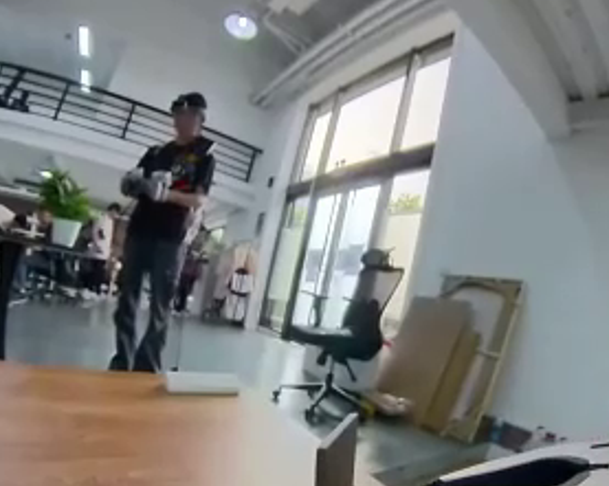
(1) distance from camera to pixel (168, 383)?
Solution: 61.4 centimeters.
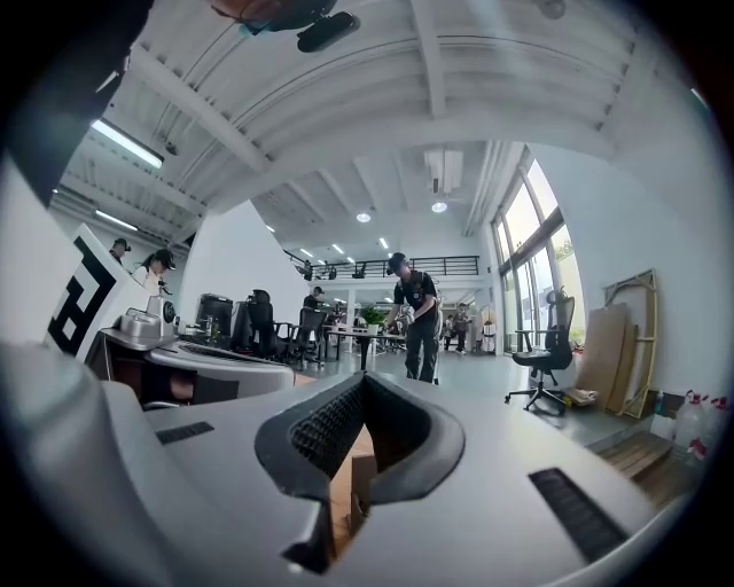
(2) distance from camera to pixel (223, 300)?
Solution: 247.4 centimeters.
